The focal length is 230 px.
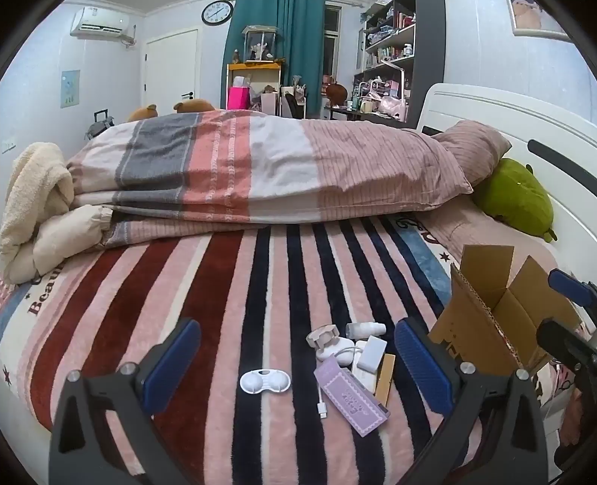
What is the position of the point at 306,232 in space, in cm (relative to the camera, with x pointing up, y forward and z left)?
(2.3, 56.5, -1.9)

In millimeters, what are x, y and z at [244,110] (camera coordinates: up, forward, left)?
(415, 625, 169)

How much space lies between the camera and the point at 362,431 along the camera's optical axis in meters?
0.18

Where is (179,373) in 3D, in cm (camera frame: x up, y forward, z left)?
(-5.6, 7.8, 5.1)

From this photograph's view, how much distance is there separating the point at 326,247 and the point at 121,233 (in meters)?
0.49

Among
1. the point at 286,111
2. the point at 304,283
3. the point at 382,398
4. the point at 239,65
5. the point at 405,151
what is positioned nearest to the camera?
the point at 382,398

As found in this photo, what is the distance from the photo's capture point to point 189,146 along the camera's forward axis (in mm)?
518

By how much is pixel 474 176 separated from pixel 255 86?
2.62 m

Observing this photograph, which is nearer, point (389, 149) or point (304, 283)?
point (304, 283)

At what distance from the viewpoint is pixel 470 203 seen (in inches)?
24.41

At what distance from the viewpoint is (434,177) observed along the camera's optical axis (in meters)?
0.53

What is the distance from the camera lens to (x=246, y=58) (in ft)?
6.51

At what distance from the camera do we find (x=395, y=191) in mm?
542

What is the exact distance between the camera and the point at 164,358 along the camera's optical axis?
0.229ft

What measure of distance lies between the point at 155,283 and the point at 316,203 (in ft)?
1.27

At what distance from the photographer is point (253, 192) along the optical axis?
509 mm

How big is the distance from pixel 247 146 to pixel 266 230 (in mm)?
223

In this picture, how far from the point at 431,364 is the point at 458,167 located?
0.61 meters

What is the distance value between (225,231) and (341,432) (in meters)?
0.47

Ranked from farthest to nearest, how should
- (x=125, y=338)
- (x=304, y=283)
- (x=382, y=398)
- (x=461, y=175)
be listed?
(x=461, y=175) → (x=304, y=283) → (x=125, y=338) → (x=382, y=398)

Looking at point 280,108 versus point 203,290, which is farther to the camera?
point 280,108

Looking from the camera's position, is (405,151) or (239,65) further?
(239,65)

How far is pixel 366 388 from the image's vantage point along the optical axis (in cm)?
22.1
